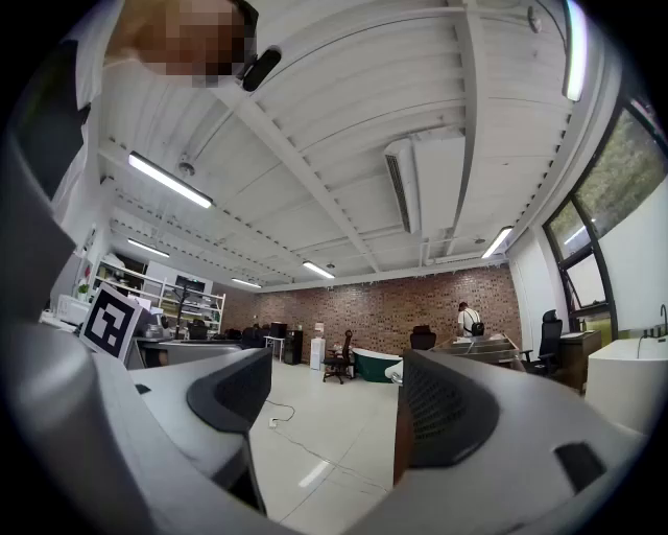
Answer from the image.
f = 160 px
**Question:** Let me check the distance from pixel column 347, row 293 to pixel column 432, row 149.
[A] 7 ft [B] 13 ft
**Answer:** [B] 13 ft

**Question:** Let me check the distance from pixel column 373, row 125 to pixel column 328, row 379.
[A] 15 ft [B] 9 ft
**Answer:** [A] 15 ft

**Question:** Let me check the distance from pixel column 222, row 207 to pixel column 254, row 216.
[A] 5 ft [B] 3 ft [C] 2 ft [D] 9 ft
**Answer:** [C] 2 ft

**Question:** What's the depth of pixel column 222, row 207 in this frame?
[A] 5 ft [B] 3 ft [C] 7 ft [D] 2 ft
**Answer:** [C] 7 ft

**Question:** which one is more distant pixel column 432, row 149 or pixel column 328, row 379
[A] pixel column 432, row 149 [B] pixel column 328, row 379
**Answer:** [B] pixel column 328, row 379

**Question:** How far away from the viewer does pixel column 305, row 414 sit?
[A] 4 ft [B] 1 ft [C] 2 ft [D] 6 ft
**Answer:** [D] 6 ft

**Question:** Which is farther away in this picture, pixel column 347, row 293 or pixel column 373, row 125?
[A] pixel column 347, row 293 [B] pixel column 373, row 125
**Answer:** [A] pixel column 347, row 293

